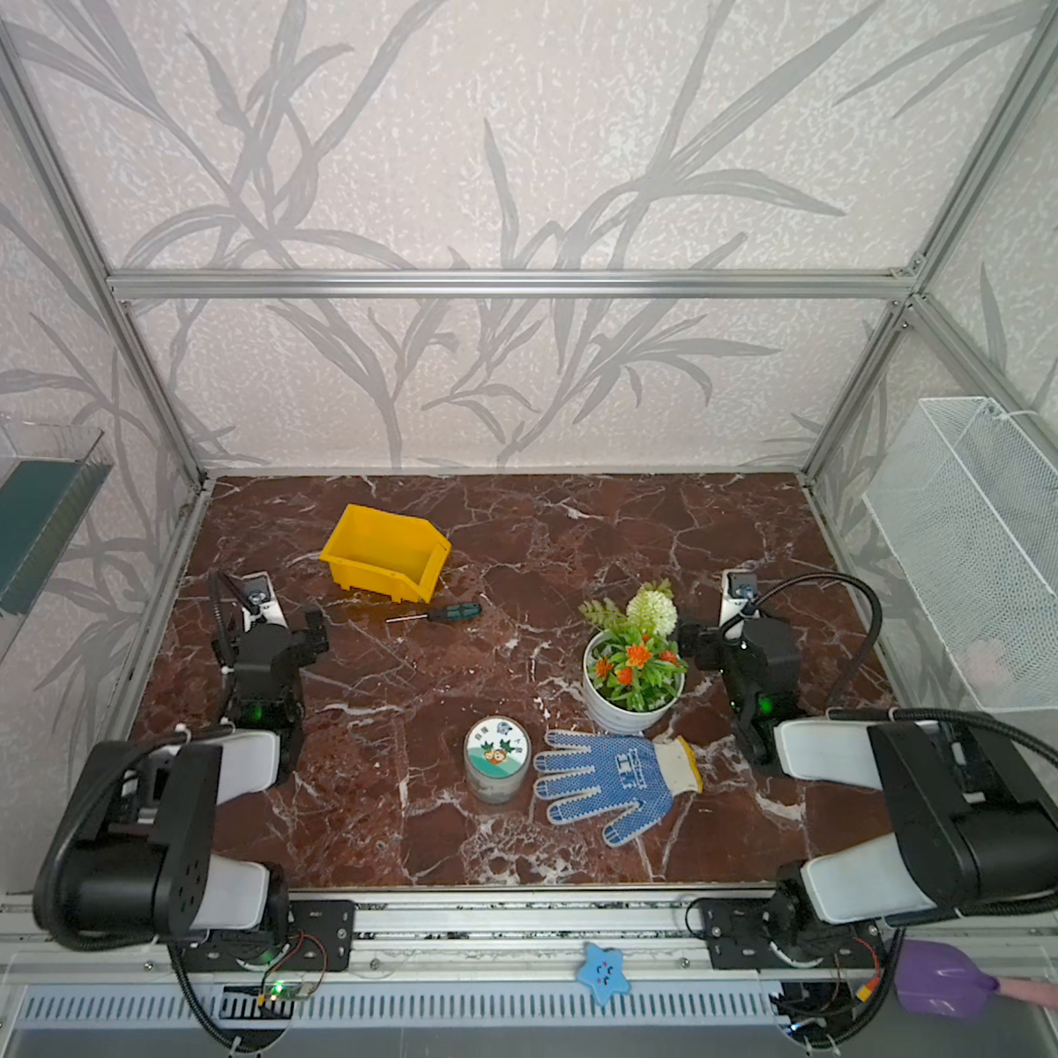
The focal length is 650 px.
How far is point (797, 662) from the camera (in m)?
0.706
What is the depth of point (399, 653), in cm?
99.4
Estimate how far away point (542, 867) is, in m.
0.805
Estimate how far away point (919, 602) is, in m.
0.820
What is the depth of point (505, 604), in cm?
105.2
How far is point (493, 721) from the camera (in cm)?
83.2
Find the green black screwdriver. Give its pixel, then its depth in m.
(457, 612), 1.019 m
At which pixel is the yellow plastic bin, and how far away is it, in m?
(368, 550), 1.092 m
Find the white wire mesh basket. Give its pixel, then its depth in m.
(1048, 609), 0.627 m
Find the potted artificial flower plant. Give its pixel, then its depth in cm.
(635, 675), 77.5 cm
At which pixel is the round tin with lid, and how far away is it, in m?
(497, 748), 0.811 m
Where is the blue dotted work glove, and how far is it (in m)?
(602, 775), 0.874 m
